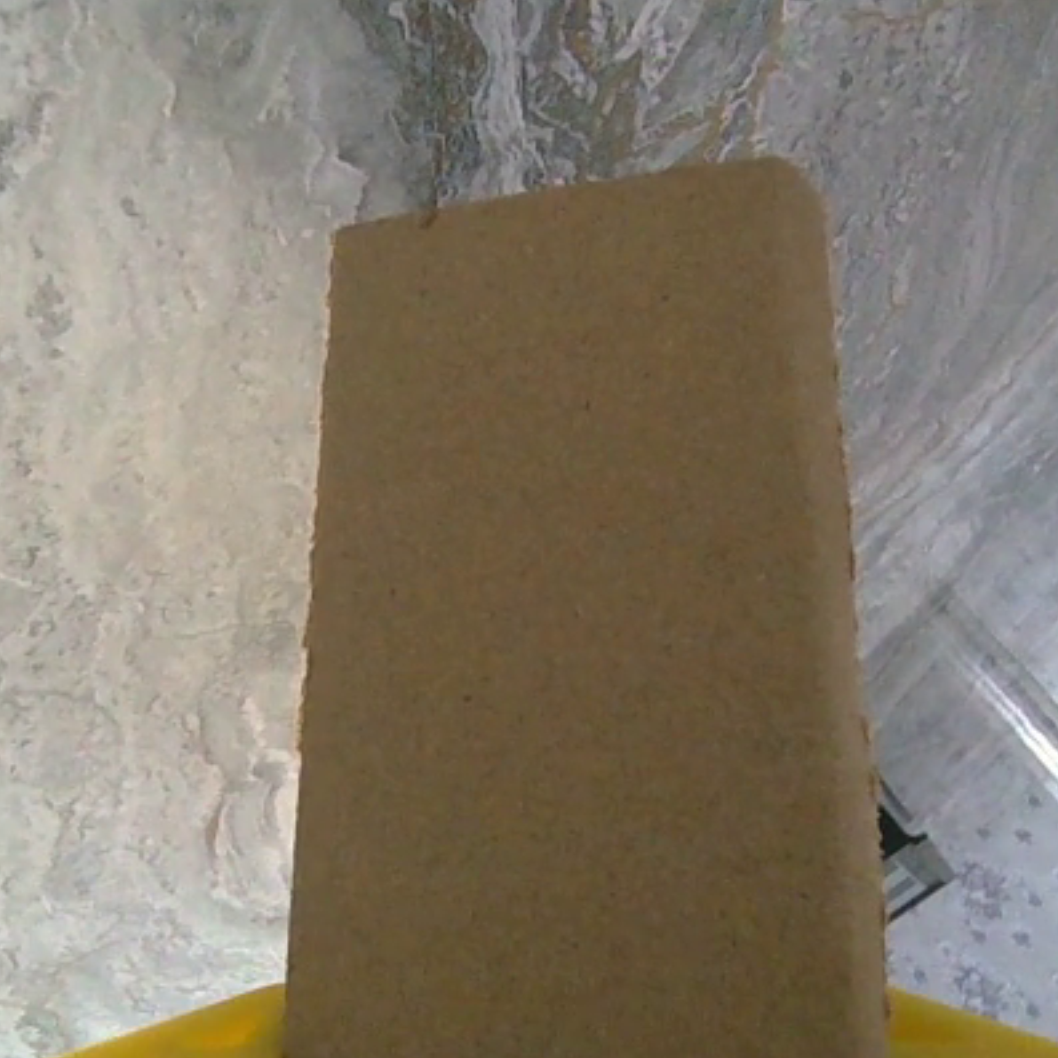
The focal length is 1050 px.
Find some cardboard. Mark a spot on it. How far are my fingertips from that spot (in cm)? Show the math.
Where the fingertips would meet: pixel (528, 1005), depth ≈ 9.3 cm
Cardboard: pixel (587, 1022), depth ≈ 7.0 cm
Forward = object depth - fingertip depth = 7.0 - 9.3 = -2.3 cm
Right of the fingertips ≈ 0.4 cm
Down from the fingertips ≈ -0.8 cm
Straight-line distance = sqrt(forward^2 + right^2 + down^2) = sqrt((-2.3)^2 + 0.4^2 + (-0.8)^2) = 2.5 cm
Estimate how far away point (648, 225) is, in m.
0.082
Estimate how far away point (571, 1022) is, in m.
0.070
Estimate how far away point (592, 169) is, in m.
0.148
